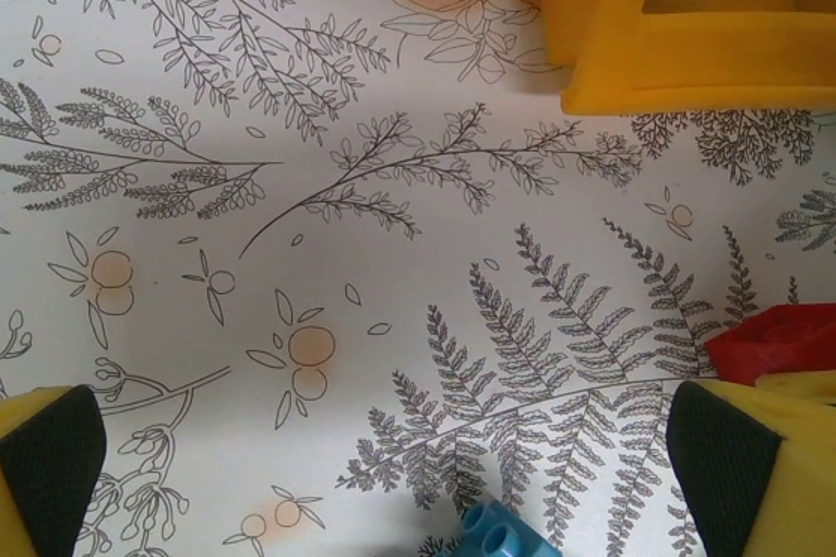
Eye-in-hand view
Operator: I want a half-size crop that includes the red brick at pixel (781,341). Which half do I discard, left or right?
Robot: left
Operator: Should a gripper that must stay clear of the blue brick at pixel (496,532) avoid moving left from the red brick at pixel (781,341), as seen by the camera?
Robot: yes
